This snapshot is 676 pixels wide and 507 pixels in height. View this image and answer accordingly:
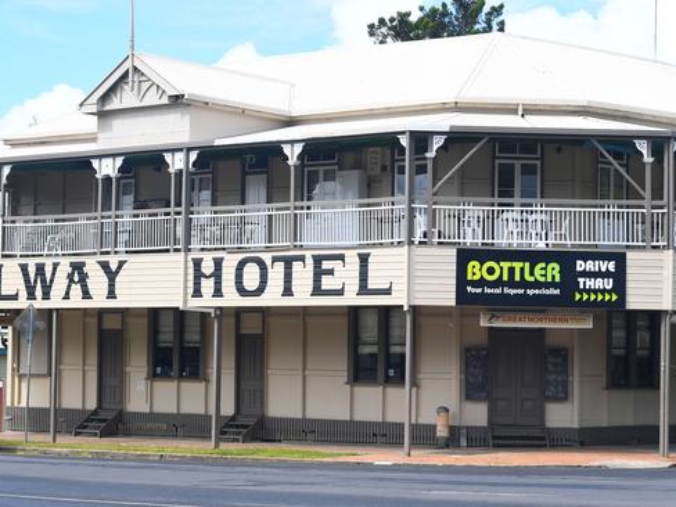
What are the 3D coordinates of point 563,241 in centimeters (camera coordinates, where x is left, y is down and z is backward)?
(-440, -23, -3101)

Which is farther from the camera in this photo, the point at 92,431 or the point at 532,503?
the point at 92,431

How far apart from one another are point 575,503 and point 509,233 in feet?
42.5

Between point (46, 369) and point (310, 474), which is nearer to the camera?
point (310, 474)

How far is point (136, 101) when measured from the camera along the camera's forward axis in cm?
3573

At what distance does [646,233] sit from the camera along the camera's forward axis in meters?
30.6

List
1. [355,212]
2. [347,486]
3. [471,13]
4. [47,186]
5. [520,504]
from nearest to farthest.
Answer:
1. [520,504]
2. [347,486]
3. [355,212]
4. [47,186]
5. [471,13]

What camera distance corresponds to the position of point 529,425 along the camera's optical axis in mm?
32774

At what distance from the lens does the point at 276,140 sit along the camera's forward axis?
32283mm

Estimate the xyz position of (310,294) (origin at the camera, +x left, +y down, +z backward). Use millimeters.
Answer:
(541, 819, -31798)

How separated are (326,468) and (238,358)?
9532 millimetres

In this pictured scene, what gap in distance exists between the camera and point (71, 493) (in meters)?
20.0

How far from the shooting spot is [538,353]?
32899 millimetres

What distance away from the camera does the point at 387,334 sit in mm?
33998

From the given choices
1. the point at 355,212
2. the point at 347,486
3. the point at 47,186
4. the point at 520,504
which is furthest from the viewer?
the point at 47,186

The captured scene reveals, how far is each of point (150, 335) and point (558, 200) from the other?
1136 cm

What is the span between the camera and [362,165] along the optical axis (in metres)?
34.2

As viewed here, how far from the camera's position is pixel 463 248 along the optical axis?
100ft

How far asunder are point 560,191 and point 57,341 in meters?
13.4

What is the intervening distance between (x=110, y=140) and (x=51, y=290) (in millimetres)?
3659

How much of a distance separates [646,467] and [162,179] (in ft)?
47.3

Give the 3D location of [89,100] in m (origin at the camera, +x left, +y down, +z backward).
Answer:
(5.70, -3.51, -36.42)

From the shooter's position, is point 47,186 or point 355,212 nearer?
point 355,212
